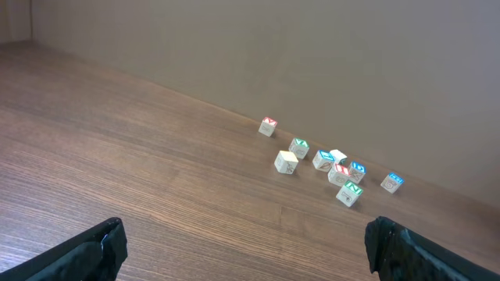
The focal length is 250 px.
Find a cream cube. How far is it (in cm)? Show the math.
Location: (339, 176)
Endpoints: (329, 171), (348, 179)
Size in the image = √((348 − 329)² + (179 − 171)²) = 21 px
Actual size ≈ 3.7 cm
Depth = focal length × actual size ÷ size in the image = 250 × 3.7 ÷ 21 = 44.0 cm
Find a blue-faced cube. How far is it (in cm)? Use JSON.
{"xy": [393, 182], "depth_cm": 54.2}
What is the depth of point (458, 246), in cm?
46.2
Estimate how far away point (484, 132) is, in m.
0.60
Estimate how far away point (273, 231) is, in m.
0.34
